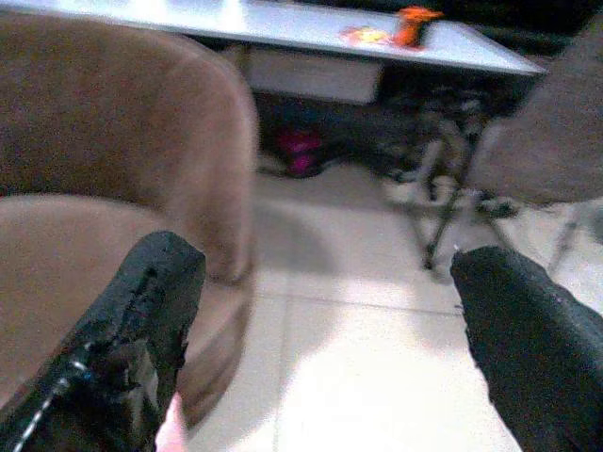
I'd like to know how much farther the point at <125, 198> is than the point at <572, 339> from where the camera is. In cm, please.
about 80.9 cm
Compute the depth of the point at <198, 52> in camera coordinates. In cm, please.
about 79.5 cm
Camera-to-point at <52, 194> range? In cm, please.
about 88.2 cm
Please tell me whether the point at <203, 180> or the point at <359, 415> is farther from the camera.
the point at <359, 415>
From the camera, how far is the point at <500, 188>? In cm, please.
about 110.4 cm
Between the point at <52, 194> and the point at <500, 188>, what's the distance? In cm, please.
about 117.7 cm
